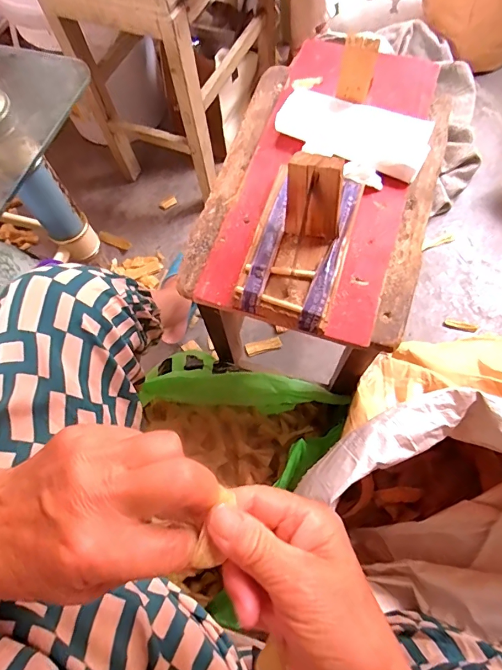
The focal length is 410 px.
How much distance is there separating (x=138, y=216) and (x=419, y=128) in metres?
0.69

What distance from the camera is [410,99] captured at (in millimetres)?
466

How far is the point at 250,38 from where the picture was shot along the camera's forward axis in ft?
2.59

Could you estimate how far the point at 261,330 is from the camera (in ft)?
2.74

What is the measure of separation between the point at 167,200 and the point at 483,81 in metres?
0.87

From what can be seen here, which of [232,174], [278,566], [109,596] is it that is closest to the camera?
[278,566]

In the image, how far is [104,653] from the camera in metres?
0.28

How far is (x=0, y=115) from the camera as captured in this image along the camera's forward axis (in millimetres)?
542

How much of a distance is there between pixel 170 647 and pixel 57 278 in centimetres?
32.7

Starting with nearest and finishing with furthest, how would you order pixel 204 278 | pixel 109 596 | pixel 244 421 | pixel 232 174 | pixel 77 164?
pixel 109 596 → pixel 204 278 → pixel 232 174 → pixel 244 421 → pixel 77 164

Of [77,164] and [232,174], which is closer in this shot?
[232,174]

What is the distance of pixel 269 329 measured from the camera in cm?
83.2

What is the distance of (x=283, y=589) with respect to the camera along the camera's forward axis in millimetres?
196

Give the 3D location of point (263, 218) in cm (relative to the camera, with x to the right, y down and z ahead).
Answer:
(1.2, -11.1, 39.0)

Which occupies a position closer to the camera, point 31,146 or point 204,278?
point 204,278

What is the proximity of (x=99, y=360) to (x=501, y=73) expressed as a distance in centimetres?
125.2

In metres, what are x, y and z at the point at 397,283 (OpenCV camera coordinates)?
(0.141, -0.049, 0.392)

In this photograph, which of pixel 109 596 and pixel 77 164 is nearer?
pixel 109 596

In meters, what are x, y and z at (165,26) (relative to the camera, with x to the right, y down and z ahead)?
(-0.124, -0.448, 0.591)

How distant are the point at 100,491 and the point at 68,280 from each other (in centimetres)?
27.5

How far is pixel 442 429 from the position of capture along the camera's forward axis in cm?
38.7

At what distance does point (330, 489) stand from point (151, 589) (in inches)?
6.99

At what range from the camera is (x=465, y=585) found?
1.533 ft
